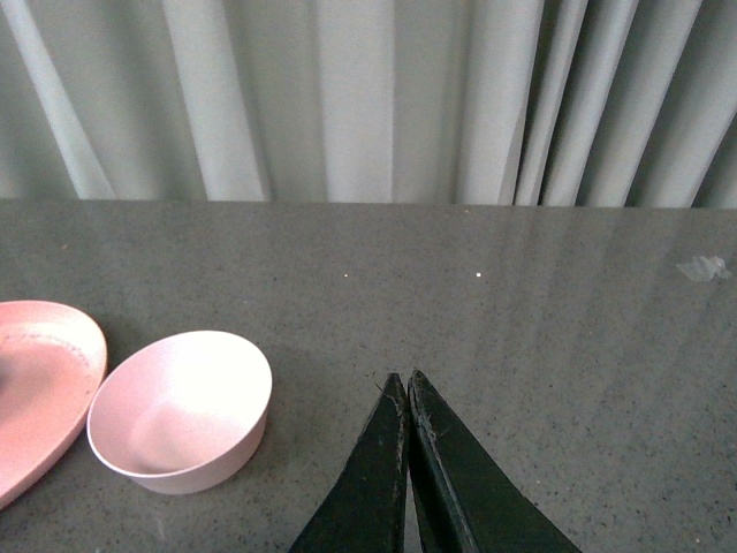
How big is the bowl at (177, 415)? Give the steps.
Real size ≈ 12.2 cm
Edges: (141, 485), (224, 332)
Apparent size = sqrt((224 - 141)^2 + (485 - 332)^2) = 174 px
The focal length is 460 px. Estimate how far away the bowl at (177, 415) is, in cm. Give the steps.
Depth = focal length * real size / apparent size = 460 * 12.2 / 174 = 32.3 cm
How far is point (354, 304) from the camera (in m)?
0.458
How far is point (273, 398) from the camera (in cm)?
36.1
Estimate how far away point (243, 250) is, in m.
0.541
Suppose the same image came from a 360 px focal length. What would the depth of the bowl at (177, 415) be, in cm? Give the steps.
Depth = focal length * real size / apparent size = 360 * 12.2 / 174 = 25.2 cm
